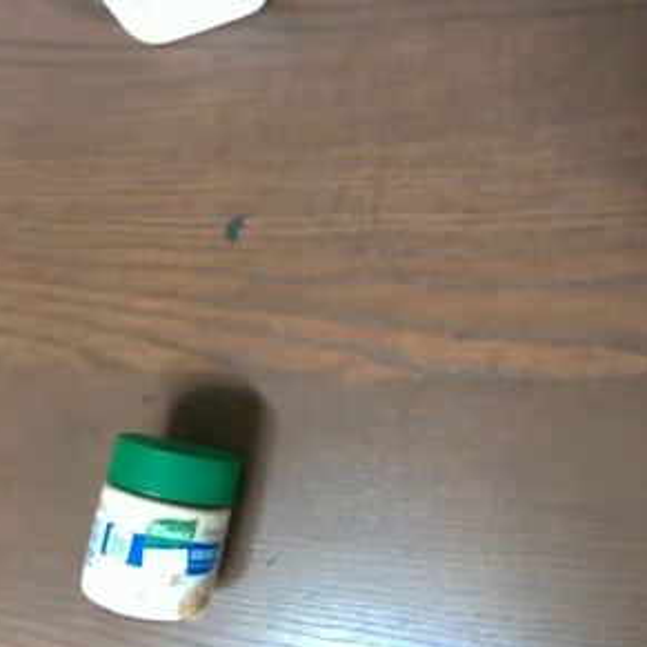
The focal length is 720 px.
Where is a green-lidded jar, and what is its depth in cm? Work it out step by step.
Pixel: (172, 479)
Opposite edges: (138, 616), (180, 443)
Span in the image = sqrt((180 - 138)^2 + (616 - 443)^2) = 178 px
Actual span: about 8.7 cm
Depth = focal length * actual span / span in the image = 720 * 8.7 / 178 = 35.2 cm
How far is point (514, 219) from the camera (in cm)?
37.4
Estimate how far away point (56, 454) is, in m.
0.440
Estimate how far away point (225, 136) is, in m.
0.424
